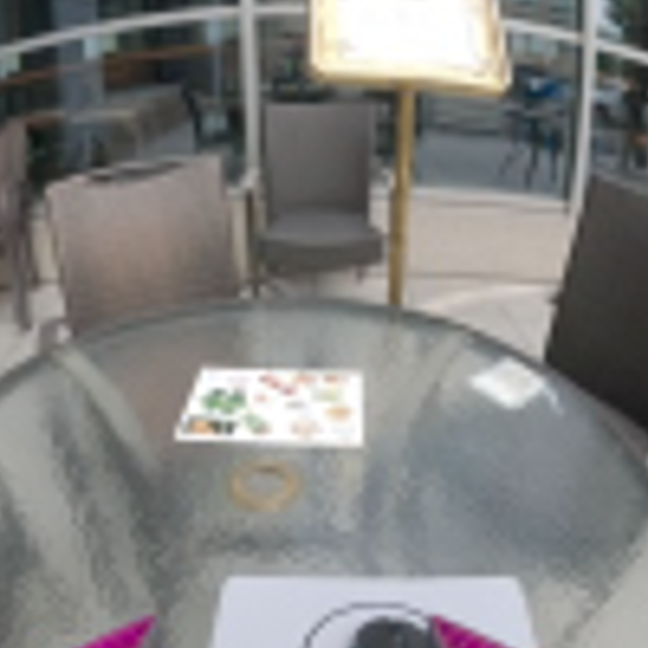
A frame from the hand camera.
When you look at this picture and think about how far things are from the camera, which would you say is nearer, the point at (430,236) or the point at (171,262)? the point at (171,262)
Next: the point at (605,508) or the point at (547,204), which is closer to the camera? the point at (605,508)
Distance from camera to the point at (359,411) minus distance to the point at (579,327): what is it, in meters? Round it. -0.6 m
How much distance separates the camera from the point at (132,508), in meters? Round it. 0.5 m
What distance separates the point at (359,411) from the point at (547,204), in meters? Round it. 2.7 m
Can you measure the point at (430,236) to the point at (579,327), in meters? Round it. 1.8 m
